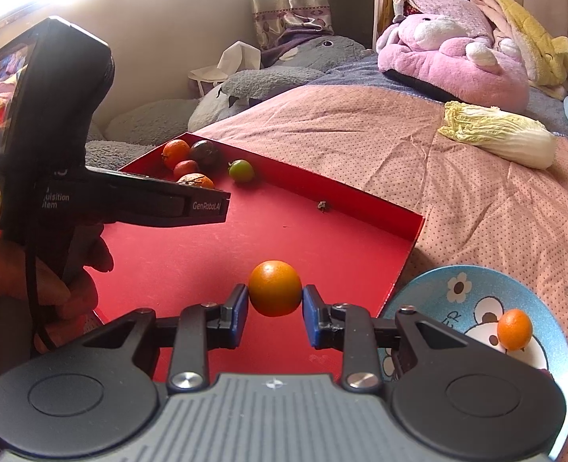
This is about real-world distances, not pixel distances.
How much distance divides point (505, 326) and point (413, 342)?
0.191 meters

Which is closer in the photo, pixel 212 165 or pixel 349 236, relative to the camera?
pixel 349 236

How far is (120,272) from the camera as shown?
0.846 feet

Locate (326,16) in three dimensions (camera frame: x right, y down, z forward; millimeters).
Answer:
(222, -1075, 1198)

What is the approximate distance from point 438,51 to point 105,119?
1.173m

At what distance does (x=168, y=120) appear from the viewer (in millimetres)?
994

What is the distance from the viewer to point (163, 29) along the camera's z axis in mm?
1002

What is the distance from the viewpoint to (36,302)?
8.9cm

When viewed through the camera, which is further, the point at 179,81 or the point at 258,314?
the point at 179,81

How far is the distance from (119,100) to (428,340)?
4.279ft

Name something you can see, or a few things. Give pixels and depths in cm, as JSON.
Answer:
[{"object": "smooth orange fruit", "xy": [275, 293], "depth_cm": 13.4}]

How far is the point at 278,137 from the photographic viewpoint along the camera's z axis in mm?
416

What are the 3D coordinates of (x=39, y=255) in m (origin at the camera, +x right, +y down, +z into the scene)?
(-0.105, 0.011, 0.096)

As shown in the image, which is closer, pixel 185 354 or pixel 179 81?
pixel 185 354

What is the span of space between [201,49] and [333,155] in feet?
3.940

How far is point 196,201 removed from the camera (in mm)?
143

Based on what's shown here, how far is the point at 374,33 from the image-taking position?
1.166 meters

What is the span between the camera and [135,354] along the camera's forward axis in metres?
0.063
